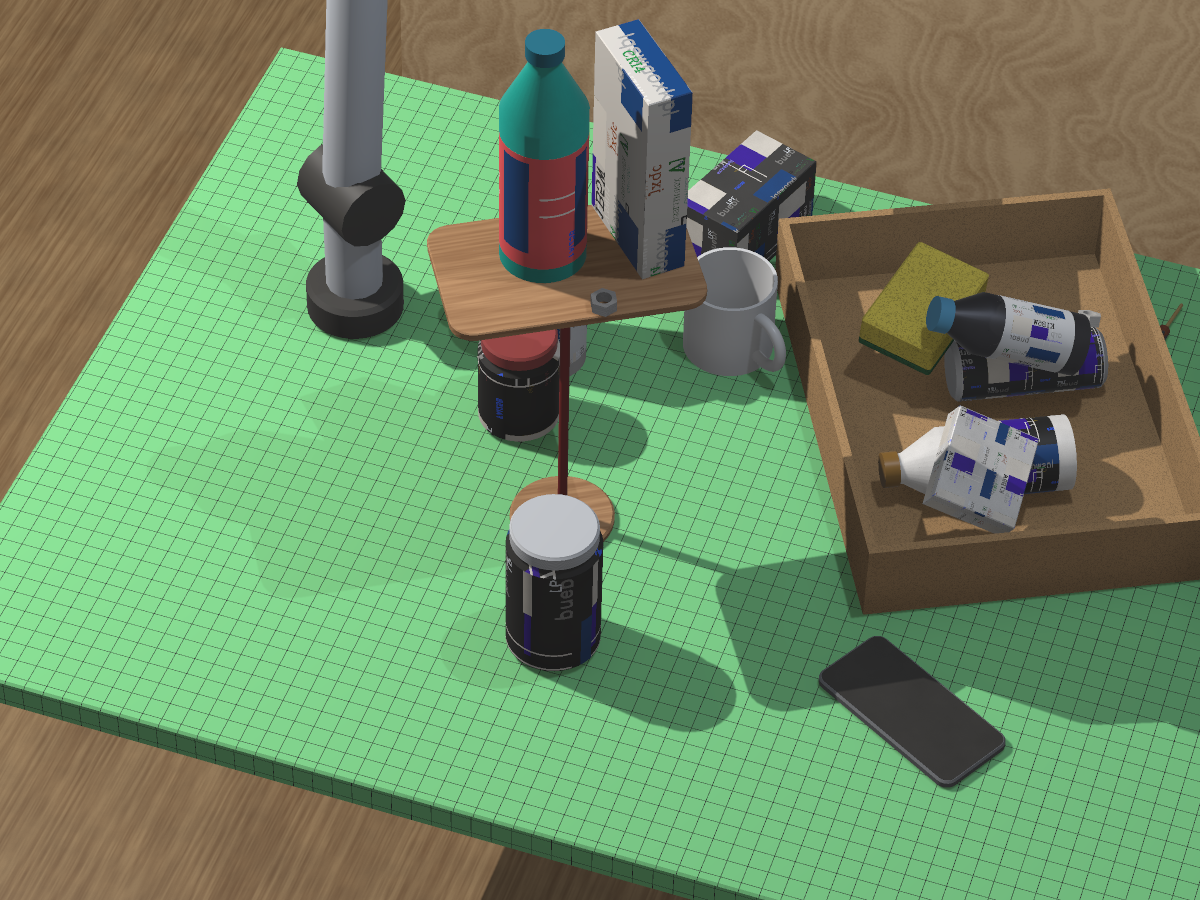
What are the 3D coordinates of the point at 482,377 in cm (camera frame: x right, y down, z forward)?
(-10.0, -6.1, 323.8)

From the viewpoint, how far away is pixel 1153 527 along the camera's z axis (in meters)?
3.124

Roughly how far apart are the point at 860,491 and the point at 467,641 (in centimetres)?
34.5

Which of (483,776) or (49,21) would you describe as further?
(49,21)

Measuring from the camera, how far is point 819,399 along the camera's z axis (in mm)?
3252

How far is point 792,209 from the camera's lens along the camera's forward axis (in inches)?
134.79

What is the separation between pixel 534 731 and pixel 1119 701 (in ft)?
1.554

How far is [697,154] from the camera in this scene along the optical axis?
3533 mm

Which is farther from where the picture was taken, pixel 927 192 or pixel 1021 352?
pixel 927 192

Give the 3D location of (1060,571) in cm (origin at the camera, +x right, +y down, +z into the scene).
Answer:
(37.9, 10.0, 314.7)

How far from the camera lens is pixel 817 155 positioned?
3956 mm

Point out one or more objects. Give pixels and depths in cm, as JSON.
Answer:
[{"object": "bottle", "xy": [543, 166], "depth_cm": 289.5}, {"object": "mug", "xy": [735, 315], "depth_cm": 328.2}]

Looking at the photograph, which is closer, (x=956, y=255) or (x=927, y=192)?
(x=956, y=255)

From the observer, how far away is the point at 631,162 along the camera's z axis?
2930 mm

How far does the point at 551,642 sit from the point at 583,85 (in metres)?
1.073

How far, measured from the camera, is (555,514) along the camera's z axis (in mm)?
3032

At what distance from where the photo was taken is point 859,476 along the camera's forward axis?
10.668 feet

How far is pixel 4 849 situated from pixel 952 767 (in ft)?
3.920
